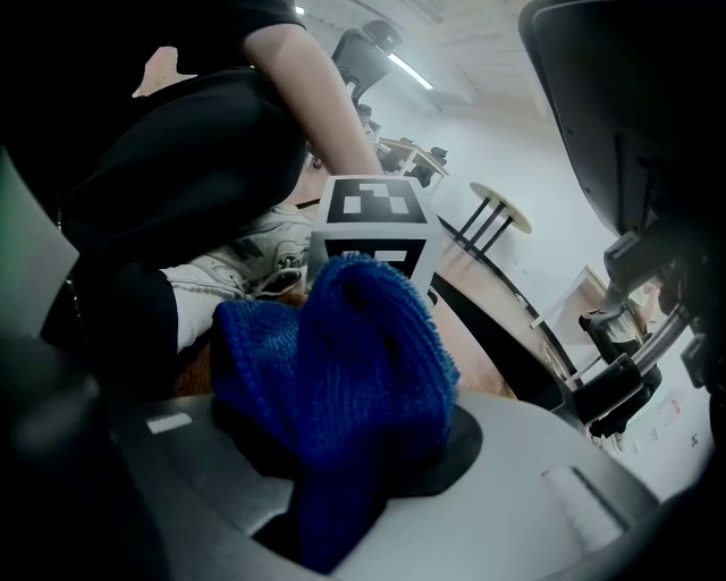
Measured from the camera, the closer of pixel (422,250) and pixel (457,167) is pixel (422,250).
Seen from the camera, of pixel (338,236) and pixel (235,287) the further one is pixel (235,287).
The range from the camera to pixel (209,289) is 116 mm.
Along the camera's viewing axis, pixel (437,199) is 2611 mm out.
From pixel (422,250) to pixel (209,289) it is 164 mm.
